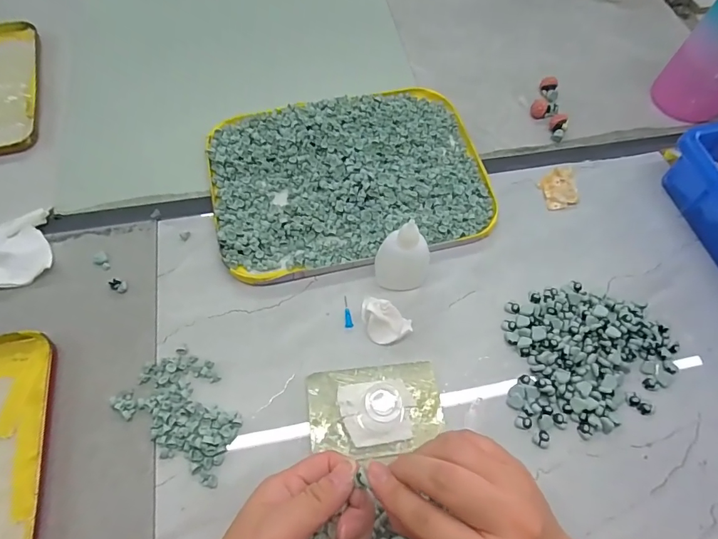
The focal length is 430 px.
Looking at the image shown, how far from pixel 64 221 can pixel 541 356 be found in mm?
464

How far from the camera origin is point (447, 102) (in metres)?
0.495

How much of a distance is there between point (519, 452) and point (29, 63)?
0.658 metres

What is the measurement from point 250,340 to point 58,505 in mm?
178

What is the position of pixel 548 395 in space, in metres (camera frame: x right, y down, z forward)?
(0.154, 0.103, 0.351)

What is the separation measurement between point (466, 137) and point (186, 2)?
47.9 centimetres

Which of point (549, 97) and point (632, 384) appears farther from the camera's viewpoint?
point (549, 97)

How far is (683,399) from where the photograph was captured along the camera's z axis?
36.0 cm

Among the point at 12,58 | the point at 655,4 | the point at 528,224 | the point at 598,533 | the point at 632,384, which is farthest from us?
the point at 655,4

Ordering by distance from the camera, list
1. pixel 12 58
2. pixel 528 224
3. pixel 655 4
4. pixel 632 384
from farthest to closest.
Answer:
pixel 655 4
pixel 12 58
pixel 528 224
pixel 632 384

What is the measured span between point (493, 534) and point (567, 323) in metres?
0.219

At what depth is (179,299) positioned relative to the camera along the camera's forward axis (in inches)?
15.33

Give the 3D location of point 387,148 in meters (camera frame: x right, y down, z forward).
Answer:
(0.030, -0.126, 0.450)

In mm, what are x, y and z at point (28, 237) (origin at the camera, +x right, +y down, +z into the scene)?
(-310, -30, 404)

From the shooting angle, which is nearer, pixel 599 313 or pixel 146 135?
pixel 599 313

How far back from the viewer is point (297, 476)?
26.1 cm

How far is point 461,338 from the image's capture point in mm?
377

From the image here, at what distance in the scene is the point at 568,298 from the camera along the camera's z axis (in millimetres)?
389

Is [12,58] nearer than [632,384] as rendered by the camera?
No

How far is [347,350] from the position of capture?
36.9 centimetres

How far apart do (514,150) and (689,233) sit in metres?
0.194

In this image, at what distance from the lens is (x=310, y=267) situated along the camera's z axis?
0.394 m

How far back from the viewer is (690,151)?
16.32 inches
